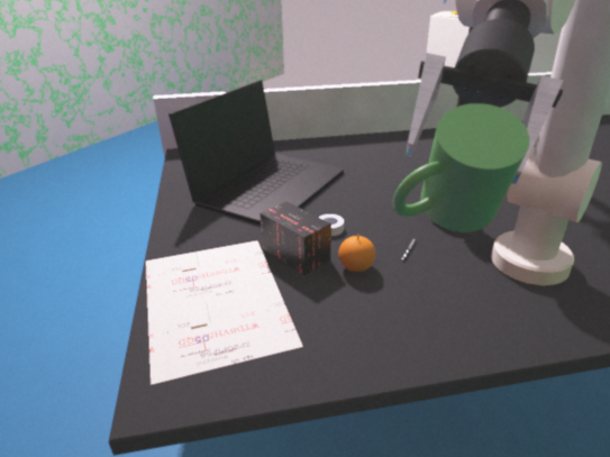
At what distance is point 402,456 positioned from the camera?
4.670ft

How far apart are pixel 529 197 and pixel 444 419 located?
107.3 cm

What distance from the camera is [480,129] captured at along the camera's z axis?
348 millimetres

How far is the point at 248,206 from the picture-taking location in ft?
3.275

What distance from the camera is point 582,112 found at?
626 millimetres

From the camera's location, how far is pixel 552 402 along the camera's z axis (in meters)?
1.581

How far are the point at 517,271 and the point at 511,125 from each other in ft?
1.607

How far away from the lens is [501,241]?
82.0cm

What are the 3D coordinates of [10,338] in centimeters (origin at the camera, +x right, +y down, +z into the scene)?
(-121.5, 45.4, 189.7)

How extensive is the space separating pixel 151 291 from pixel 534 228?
2.118ft

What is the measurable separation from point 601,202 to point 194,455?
52.82 inches

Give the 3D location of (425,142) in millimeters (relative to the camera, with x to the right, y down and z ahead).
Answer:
(357, -257, 1350)

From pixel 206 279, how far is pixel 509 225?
61.8 cm

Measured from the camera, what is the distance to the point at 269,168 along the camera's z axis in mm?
1167

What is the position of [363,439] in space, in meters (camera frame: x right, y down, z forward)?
(0.189, 0.684, 1.475)

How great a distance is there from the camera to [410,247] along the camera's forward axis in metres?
0.861

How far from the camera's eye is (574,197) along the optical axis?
0.676 meters

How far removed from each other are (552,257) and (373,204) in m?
0.380
